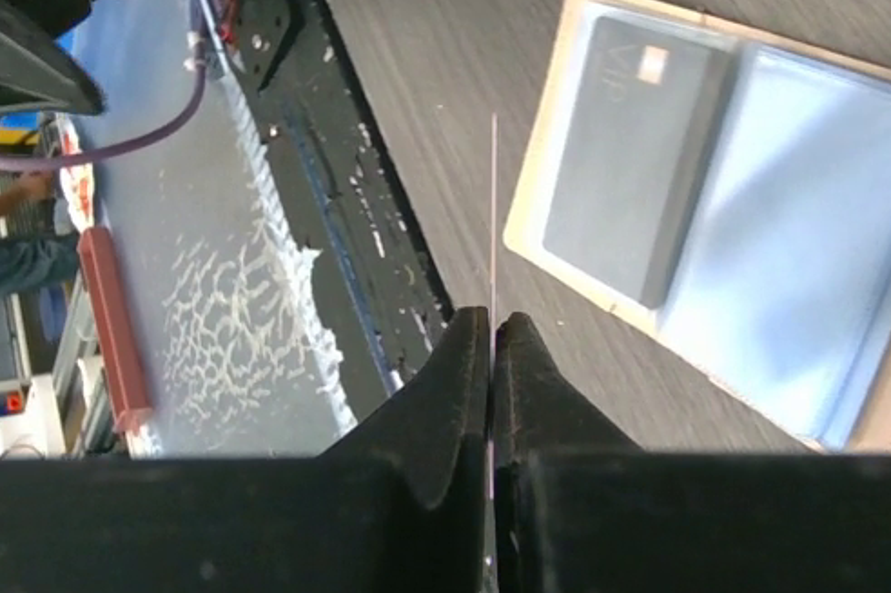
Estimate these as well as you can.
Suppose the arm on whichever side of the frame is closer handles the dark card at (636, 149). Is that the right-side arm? yes
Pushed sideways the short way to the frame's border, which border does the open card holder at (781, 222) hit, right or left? right
